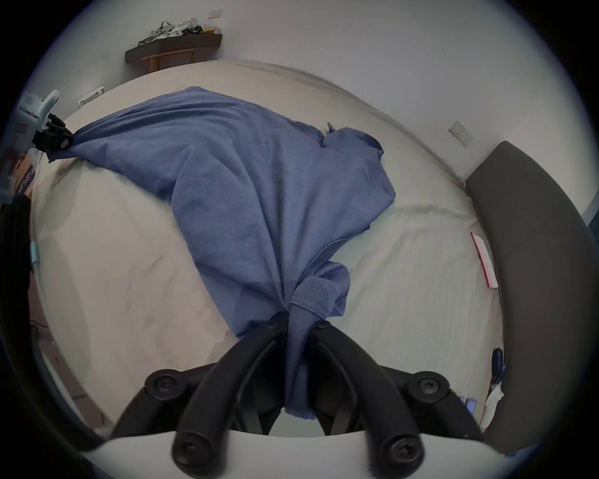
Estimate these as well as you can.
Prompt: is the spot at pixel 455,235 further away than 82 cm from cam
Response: No.

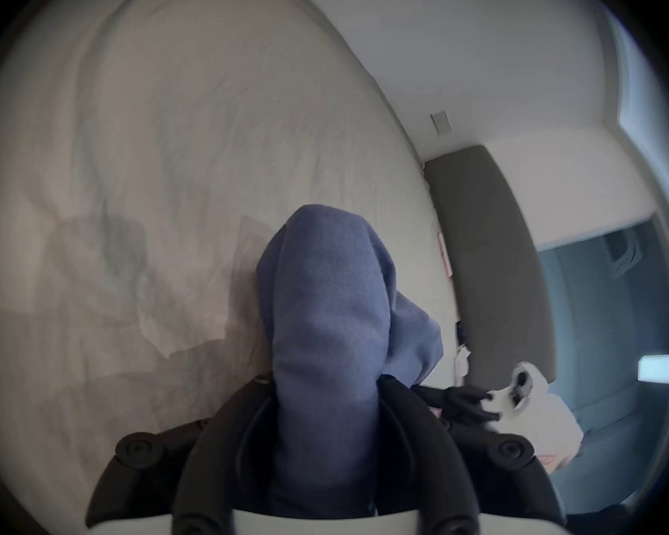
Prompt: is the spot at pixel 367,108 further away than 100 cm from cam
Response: No.

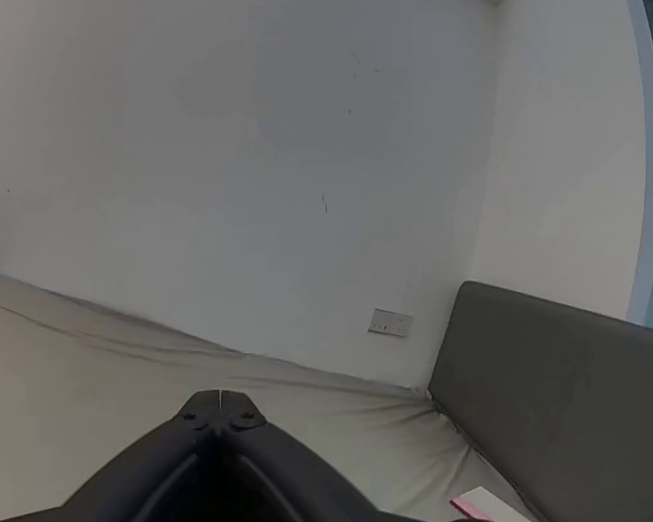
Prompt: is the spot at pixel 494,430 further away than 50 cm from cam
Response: Yes.

